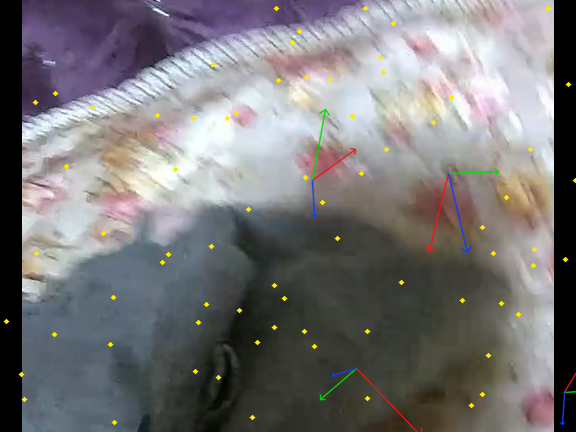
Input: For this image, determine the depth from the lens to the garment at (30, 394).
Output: 0.215 metres.
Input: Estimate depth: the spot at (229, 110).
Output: 0.312 metres.
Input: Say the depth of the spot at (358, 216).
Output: 0.235 metres.
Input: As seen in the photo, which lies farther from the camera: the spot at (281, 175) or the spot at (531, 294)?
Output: The spot at (281, 175).
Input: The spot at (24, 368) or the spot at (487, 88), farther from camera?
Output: The spot at (487, 88).
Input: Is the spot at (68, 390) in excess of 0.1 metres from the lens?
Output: Yes.
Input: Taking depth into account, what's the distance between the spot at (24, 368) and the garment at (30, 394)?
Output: 0.017 metres.
